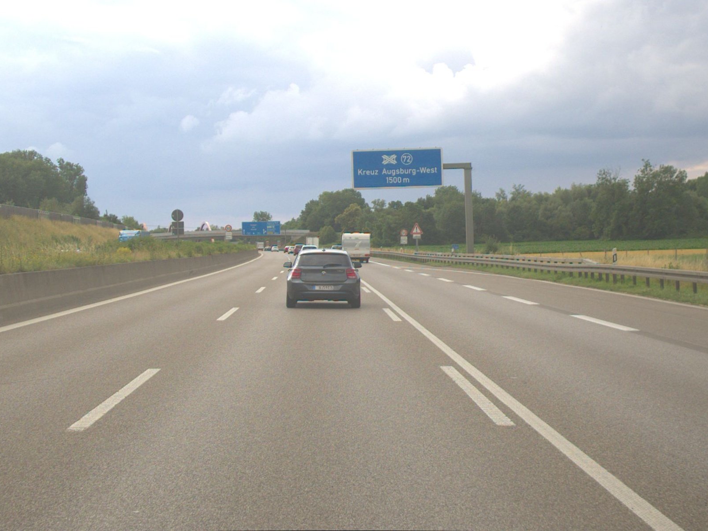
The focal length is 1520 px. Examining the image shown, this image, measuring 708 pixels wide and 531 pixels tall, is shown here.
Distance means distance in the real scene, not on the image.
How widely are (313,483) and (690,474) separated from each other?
100 inches

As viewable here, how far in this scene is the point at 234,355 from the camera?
2032cm

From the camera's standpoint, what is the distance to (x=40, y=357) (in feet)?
65.1

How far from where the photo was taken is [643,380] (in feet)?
55.8

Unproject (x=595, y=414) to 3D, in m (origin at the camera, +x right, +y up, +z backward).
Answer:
(2.17, -1.33, -13.64)

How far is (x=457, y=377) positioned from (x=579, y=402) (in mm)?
2761

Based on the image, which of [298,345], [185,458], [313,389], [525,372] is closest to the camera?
[185,458]

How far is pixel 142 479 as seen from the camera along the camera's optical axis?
985cm

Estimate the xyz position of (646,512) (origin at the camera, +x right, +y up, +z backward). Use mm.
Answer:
(1662, -1397, -8665)

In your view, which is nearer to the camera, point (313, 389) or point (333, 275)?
point (313, 389)

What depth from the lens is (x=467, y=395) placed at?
1519 cm

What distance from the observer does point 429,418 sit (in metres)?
13.3

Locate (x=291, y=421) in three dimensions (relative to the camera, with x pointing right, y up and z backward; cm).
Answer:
(-54, -133, -1298)

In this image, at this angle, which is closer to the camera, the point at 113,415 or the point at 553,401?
the point at 113,415

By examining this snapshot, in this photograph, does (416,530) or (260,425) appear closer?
(416,530)

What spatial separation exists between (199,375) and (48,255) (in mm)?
19626

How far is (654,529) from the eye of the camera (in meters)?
8.16

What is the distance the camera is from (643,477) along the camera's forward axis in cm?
999

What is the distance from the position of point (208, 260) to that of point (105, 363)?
58930mm

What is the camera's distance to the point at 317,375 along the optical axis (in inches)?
686

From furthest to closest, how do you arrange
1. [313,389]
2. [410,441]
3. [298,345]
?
[298,345], [313,389], [410,441]

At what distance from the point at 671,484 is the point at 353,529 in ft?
8.45

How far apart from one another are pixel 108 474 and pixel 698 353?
42.1 feet
